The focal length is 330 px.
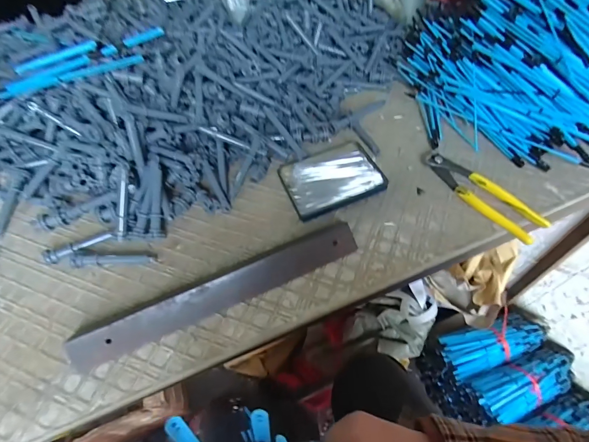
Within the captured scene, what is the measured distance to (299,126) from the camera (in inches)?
19.20

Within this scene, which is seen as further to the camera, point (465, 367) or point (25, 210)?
point (465, 367)

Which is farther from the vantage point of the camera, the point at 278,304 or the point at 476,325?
the point at 476,325

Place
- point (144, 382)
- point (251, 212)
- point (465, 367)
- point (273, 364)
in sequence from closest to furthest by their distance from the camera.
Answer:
1. point (144, 382)
2. point (251, 212)
3. point (465, 367)
4. point (273, 364)

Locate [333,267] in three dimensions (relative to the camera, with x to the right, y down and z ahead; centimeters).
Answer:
(4.6, 5.4, 38.3)

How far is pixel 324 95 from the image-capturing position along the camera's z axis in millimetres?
539

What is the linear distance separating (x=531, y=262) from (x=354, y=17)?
29.16 inches

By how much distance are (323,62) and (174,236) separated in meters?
0.372

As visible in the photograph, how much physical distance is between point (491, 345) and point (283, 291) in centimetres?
73.1

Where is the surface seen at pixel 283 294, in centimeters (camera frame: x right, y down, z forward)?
(-1.2, 8.3, 37.2)

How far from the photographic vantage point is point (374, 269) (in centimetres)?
37.8

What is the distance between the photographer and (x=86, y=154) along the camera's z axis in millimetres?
459

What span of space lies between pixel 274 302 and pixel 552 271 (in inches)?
31.34

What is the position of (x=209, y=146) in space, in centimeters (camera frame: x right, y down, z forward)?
(-11.7, -10.4, 47.1)

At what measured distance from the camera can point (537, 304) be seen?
0.862 m

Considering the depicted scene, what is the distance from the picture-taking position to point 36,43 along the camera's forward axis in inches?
23.67

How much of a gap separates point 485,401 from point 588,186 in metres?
0.578

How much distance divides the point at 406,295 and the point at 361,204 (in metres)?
0.559

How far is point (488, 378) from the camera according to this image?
2.566ft

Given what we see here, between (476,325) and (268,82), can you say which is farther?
(476,325)

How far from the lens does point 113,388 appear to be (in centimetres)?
33.4

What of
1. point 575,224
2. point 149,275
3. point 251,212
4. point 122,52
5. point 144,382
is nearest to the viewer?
point 144,382

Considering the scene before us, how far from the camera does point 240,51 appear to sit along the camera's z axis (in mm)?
532
